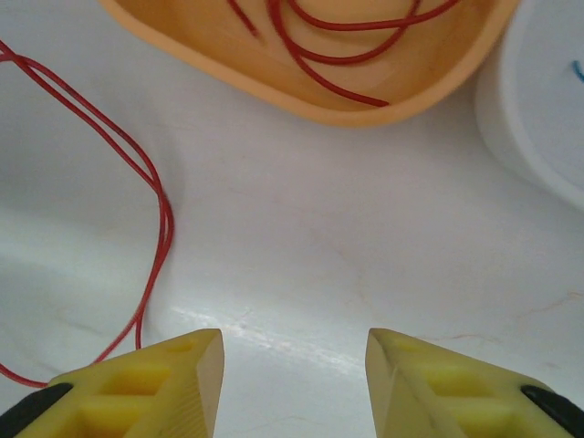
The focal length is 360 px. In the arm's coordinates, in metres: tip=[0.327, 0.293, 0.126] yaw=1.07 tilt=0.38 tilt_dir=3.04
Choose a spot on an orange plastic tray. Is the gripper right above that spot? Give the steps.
Orange plastic tray: pixel (203, 41)
Spot straight below the gripper: (323, 255)
Error right in the picture ≈ -0.065 m
Error up in the picture ≈ 0.115 m
Picture right, in the arm's axes = (cos(yaw), sin(yaw)) = (cos(1.07), sin(1.07)) = (0.480, 0.877)
Picture up, in the arm's axes = (-sin(yaw), cos(yaw)) = (-0.877, 0.480)
Move = error right × picture right + error up × picture up = -0.065 × (0.480, 0.877) + 0.115 × (-0.877, 0.480) = (-0.132, -0.002) m
Target = tip + move = (0.327, 0.293) + (-0.132, -0.002) = (0.195, 0.291) m
Length of the move = √((-0.132)² + (-0.002)²) = 0.132 m
Lined up (within 0.02 m)? 0.132 ≥ 0.02, so no
